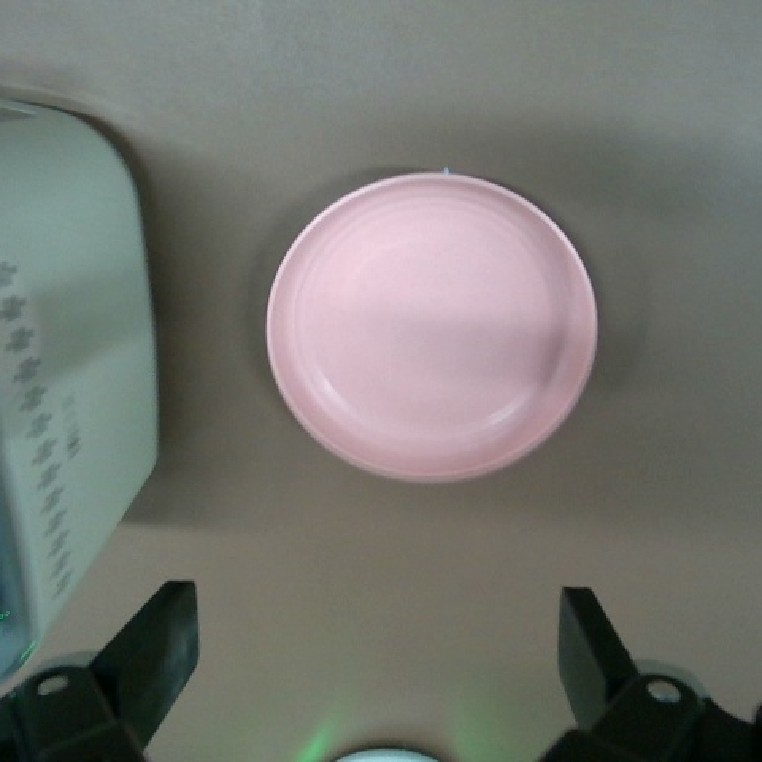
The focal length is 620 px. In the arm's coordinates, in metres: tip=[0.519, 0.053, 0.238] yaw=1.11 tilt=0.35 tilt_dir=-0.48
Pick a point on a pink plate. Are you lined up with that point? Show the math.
Pink plate: pixel (432, 308)
Where the gripper would land: (401, 324)
Gap right in the image ≈ 0.020 m
Gap up in the image ≈ 0.010 m
Image right, in the arm's axes = (cos(yaw), sin(yaw)) = (cos(1.11), sin(1.11)) = (0.445, 0.896)
Image up, in the arm's axes = (-sin(yaw), cos(yaw)) = (-0.896, 0.445)
Move = gap right * image right + gap up * image up = 0.020 * (0.445, 0.896) + 0.010 * (-0.896, 0.445) = (0.000, 0.022) m
Goal = tip + move = (0.519, 0.053) + (0.000, 0.022) = (0.519, 0.075) m
Distance to move = sqrt(0.000^2 + 0.022^2) = 0.022 m
Lined up (within 0.02 m)? 0.022 >= 0.02, so no
